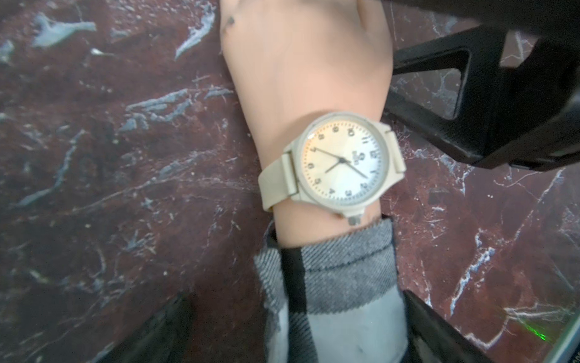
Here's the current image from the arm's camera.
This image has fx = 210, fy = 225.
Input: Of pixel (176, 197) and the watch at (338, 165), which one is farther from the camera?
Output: pixel (176, 197)
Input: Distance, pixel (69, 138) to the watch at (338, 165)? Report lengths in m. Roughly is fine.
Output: roughly 0.12 m
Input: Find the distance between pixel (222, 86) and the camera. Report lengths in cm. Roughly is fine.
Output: roughly 12 cm
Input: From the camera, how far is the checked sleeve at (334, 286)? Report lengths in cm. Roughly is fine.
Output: roughly 7 cm
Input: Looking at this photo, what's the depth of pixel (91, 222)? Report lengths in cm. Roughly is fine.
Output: roughly 9 cm
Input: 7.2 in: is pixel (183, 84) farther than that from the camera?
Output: no
